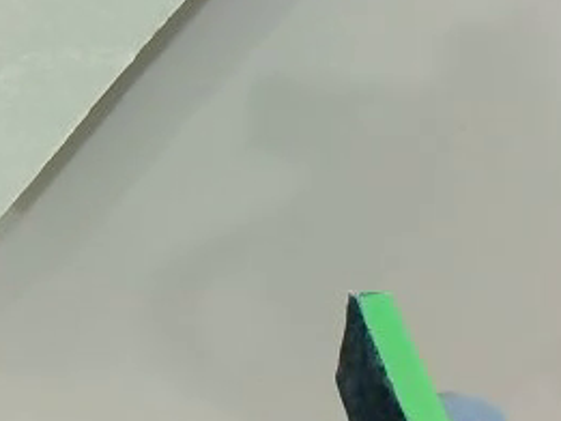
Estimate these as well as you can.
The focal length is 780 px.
Q: I'd like the distance from the camera to the point at (x=409, y=3).
A: 36.6 cm
Q: What distance separates the point at (x=473, y=80) from the point at (x=559, y=413)?
A: 20.4 cm
Q: How far does the camera sit from the point at (x=295, y=284)?
A: 38.1 cm
Q: Find the distance between the point at (x=473, y=80) and the camera.
A: 38.1 cm
Q: the point at (x=559, y=413) or the point at (x=198, y=230) nearer to camera
A: the point at (x=198, y=230)
Q: Range to the point at (x=211, y=282)?
A: 37.2 cm
Q: Find the distance between the point at (x=293, y=129) and the camera.
A: 36.6 cm
